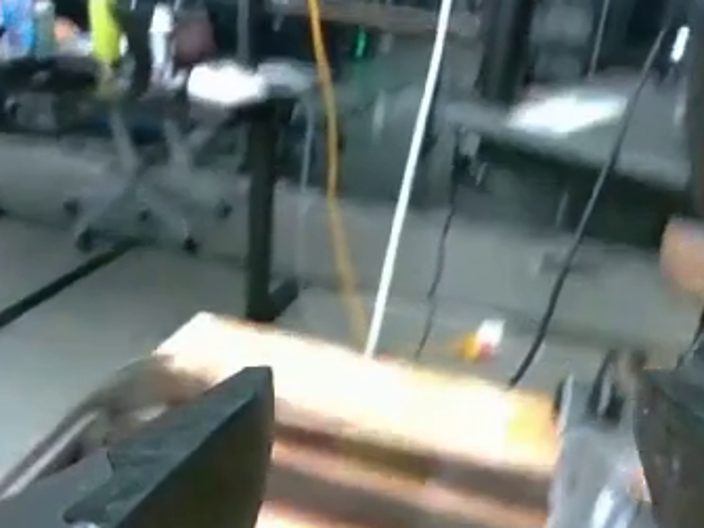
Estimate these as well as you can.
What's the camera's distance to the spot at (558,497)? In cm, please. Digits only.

38.5

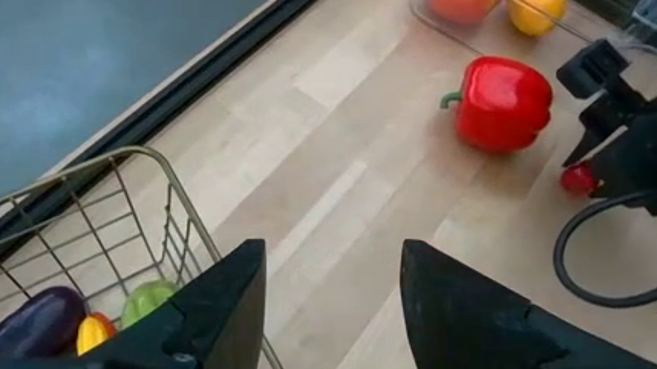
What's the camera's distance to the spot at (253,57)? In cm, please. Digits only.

48.3

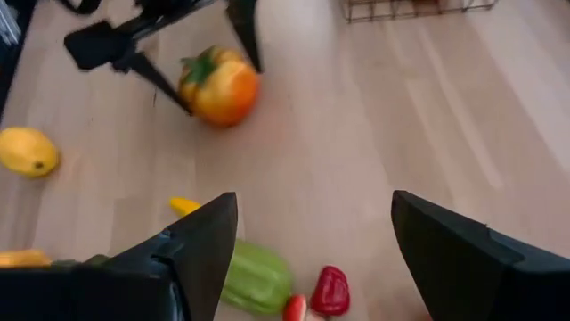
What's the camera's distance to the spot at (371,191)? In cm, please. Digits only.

26.8

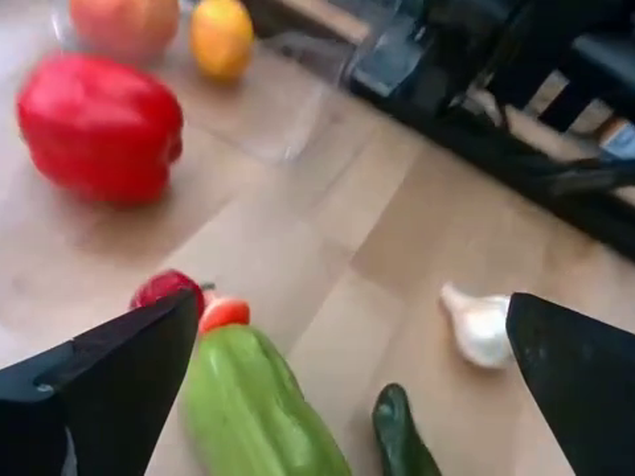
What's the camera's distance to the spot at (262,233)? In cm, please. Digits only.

28.8

